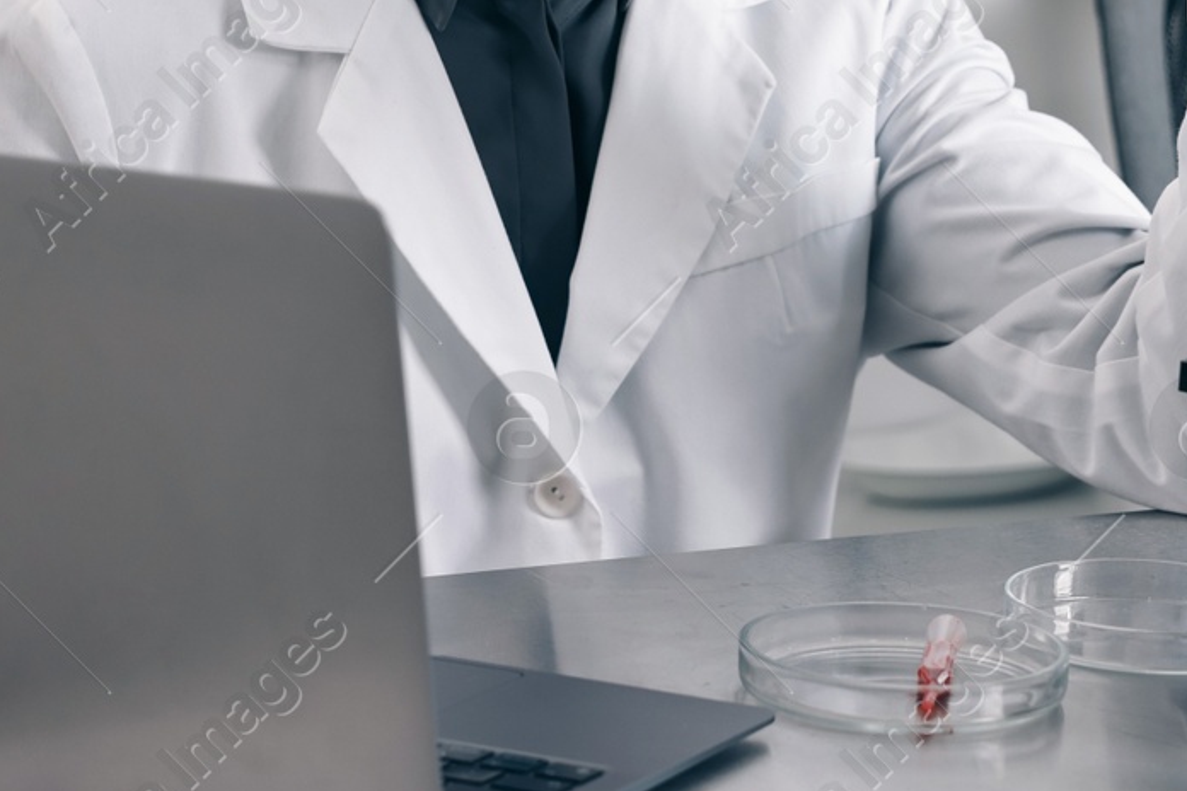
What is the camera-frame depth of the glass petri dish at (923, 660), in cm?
106.8
